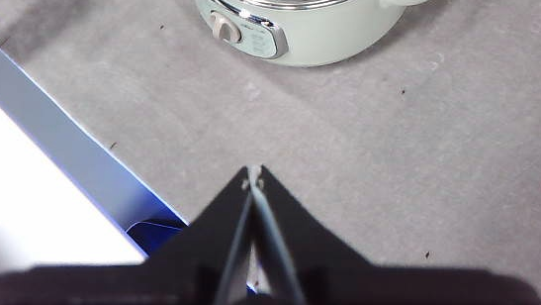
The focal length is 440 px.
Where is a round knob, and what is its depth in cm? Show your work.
Position in the image: (225, 31)
Opposite edges: (211, 17), (236, 42)
Apparent size = sqrt((236 - 211)^2 + (42 - 17)^2) = 35 px
True size ≈ 3.6 cm
Depth = focal length * true size / apparent size = 440 * 3.6 / 35 = 45.3 cm
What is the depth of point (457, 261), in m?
0.414
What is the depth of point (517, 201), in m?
0.427
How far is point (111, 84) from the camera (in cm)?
53.7
